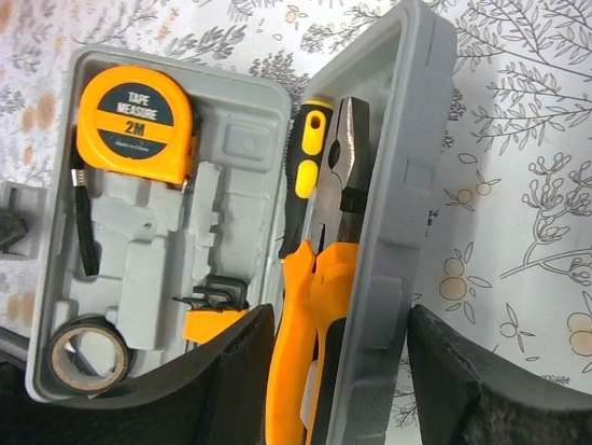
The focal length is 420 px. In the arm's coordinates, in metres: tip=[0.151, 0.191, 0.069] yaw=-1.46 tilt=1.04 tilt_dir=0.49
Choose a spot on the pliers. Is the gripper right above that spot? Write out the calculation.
Pliers: pixel (320, 269)
Going straight down, the gripper lands at: (339, 316)
Error right in the picture ~ -0.006 m
Error up in the picture ~ 0.017 m
Picture right, in the arm's axes = (cos(yaw), sin(yaw)) = (cos(-1.46), sin(-1.46)) = (0.111, -0.994)
Picture up, in the arm's axes = (-sin(yaw), cos(yaw)) = (0.994, 0.111)
Move = error right * picture right + error up * picture up = -0.006 * (0.111, -0.994) + 0.017 * (0.994, 0.111) = (0.016, 0.008) m
Target = tip + move = (0.151, 0.191) + (0.016, 0.008) = (0.167, 0.199) m
Distance to move = sqrt(0.016**2 + 0.008**2) = 0.018 m
Lined up (within 0.02 m)? 0.018 < 0.02, so yes
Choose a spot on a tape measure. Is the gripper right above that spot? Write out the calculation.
Tape measure: pixel (138, 123)
Going straight down, the gripper lands at: (339, 316)
Error right in the picture ~ -0.124 m
Error up in the picture ~ 0.096 m
Picture right, in the arm's axes = (cos(yaw), sin(yaw)) = (cos(-1.46), sin(-1.46)) = (0.111, -0.994)
Picture up, in the arm's axes = (-sin(yaw), cos(yaw)) = (0.994, 0.111)
Move = error right * picture right + error up * picture up = -0.124 * (0.111, -0.994) + 0.096 * (0.994, 0.111) = (0.082, 0.134) m
Target = tip + move = (0.151, 0.191) + (0.082, 0.134) = (0.233, 0.325) m
Distance to move = sqrt(0.082**2 + 0.134**2) = 0.157 m
Lined up (within 0.02 m)? 0.157 >= 0.02, so no
